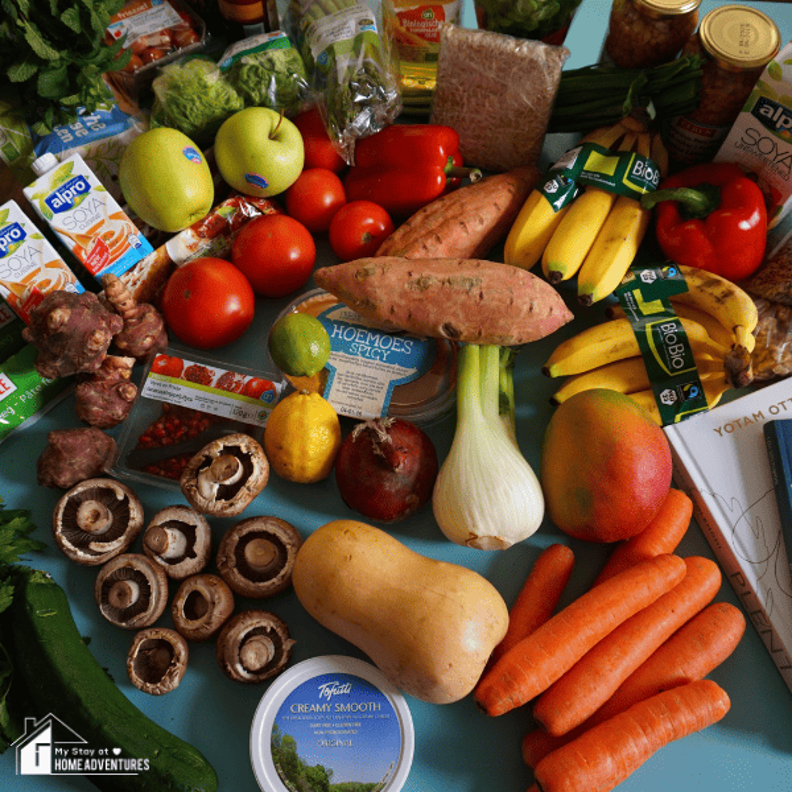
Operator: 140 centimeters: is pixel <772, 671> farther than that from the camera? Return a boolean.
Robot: false
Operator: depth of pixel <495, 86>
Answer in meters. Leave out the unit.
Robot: 0.791
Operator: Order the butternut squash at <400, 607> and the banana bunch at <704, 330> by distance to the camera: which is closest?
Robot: butternut squash
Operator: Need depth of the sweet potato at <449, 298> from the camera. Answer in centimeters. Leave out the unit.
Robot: 73.2
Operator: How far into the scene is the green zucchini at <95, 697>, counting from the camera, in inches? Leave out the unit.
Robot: 25.2
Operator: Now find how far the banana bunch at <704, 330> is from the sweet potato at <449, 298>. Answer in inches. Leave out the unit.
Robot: 7.9
